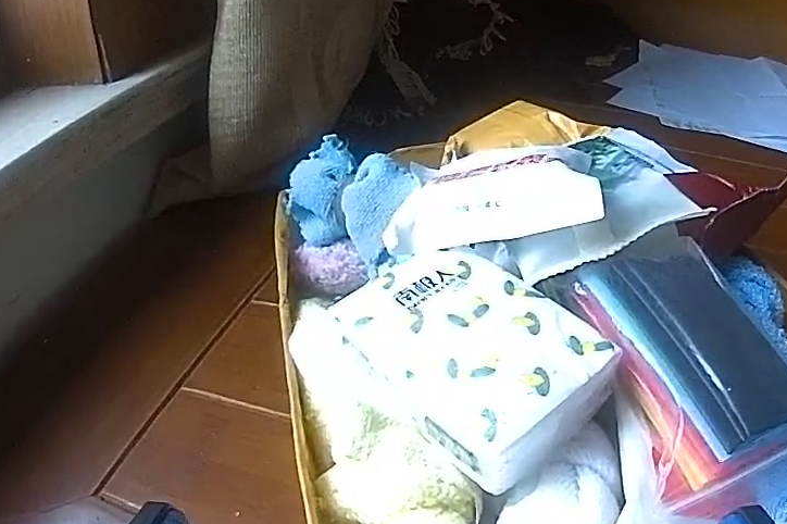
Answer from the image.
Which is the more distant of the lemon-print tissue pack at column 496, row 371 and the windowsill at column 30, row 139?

windowsill

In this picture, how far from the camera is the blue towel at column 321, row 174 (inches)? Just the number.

10.3

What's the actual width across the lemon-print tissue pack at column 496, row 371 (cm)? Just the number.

5.0

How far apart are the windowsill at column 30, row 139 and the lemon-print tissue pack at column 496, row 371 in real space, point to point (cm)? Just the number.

26.4

